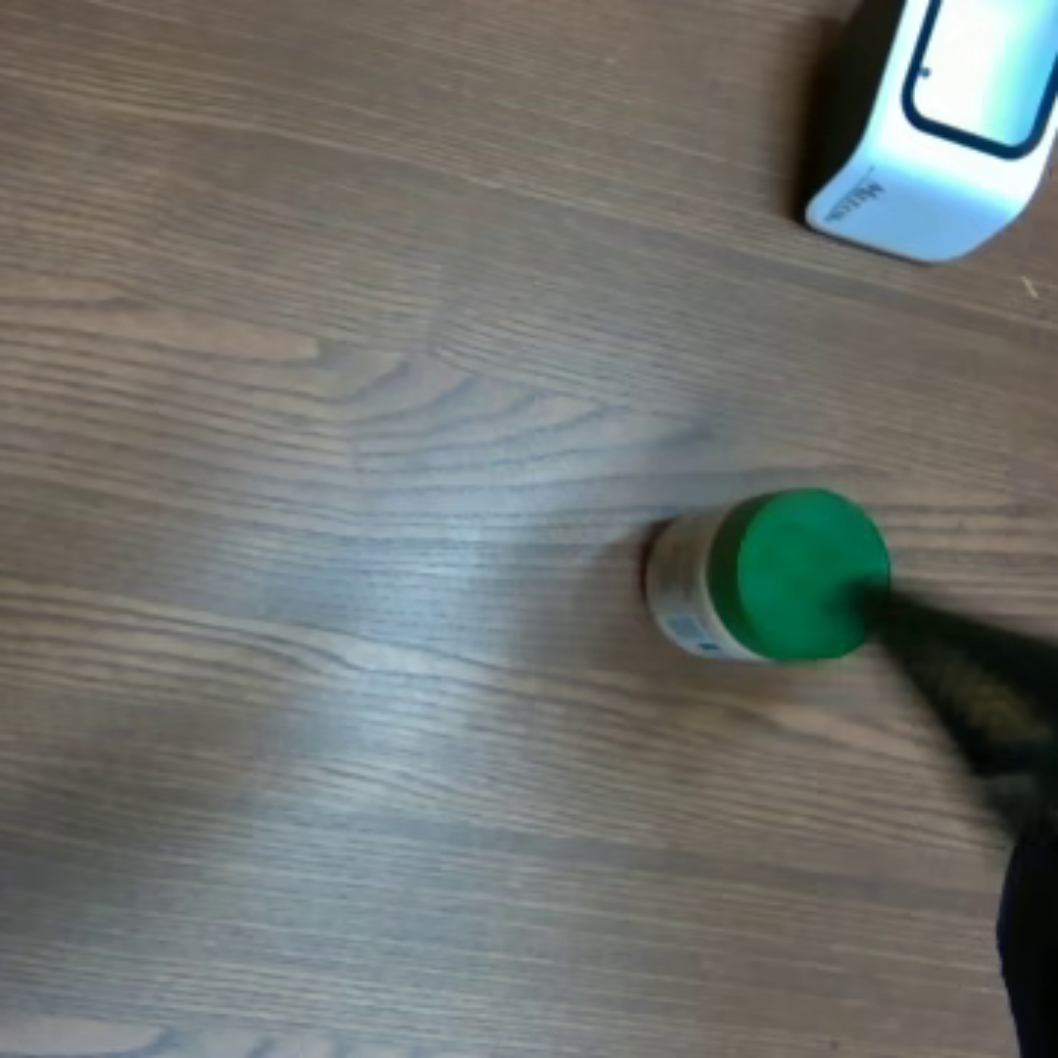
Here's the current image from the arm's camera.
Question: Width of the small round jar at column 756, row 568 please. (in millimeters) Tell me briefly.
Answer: Width-wise, the small round jar at column 756, row 568 comes in at 60 millimeters.

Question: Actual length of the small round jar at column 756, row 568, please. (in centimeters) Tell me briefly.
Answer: End to end, the small round jar at column 756, row 568 spans about 9.8 centimeters.

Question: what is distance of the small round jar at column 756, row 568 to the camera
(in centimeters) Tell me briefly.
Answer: The depth of the small round jar at column 756, row 568 is 35.1 centimeters.

